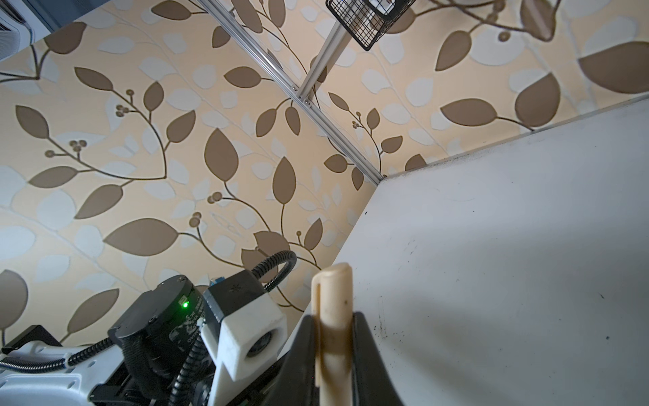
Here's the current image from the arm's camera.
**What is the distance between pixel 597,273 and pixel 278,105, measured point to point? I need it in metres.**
0.835 meters

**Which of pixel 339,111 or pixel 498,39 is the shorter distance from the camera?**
pixel 498,39

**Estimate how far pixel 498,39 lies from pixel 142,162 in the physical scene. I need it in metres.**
0.862 meters

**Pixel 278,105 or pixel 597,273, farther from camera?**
pixel 278,105

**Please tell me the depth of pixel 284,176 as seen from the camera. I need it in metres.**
0.791 meters

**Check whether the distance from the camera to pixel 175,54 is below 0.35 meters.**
no

